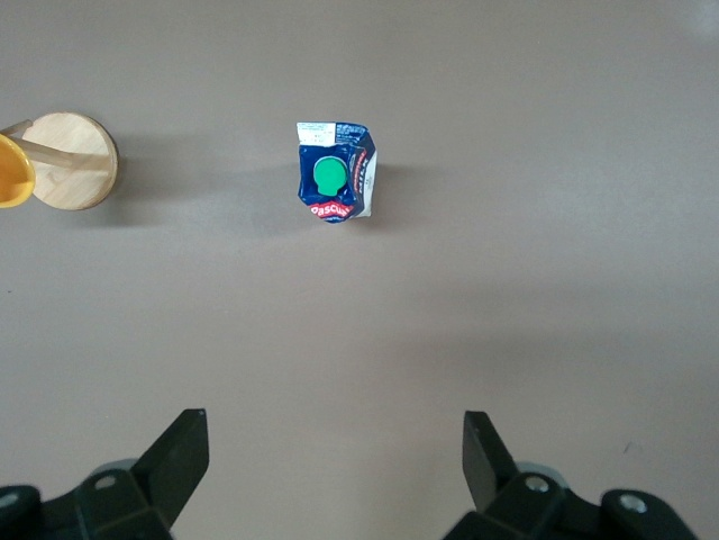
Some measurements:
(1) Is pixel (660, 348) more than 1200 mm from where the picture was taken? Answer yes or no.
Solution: no
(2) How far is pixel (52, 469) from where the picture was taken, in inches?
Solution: approximately 24.9 in
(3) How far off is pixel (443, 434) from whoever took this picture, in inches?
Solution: approximately 24.6 in
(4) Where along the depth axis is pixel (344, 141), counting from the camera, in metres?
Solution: approximately 0.406 m
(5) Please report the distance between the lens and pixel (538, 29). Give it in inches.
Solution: approximately 22.7 in
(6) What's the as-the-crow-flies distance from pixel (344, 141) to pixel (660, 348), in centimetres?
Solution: approximately 53.7 cm
